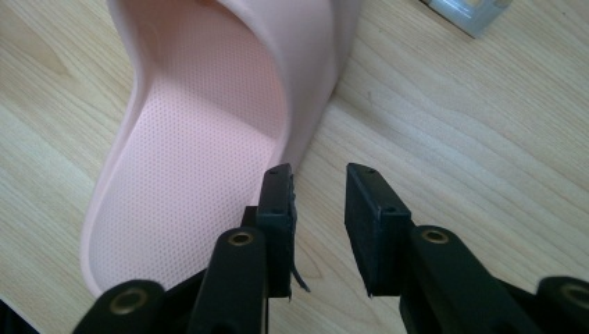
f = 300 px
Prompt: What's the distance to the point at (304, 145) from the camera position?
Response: 0.16 m

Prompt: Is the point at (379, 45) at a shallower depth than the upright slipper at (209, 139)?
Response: No

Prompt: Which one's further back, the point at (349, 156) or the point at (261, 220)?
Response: The point at (349, 156)

